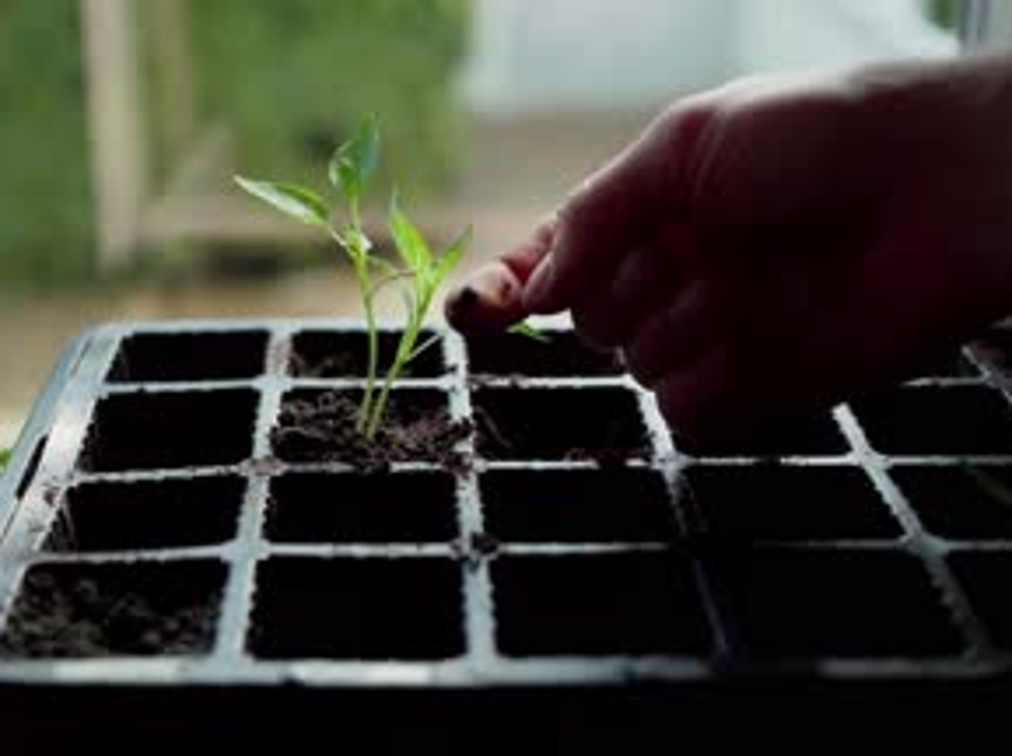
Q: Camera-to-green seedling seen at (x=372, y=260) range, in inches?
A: 24.0 in
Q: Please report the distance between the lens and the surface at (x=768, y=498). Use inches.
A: 22.0 in
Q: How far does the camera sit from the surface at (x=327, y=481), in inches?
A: 22.0 in
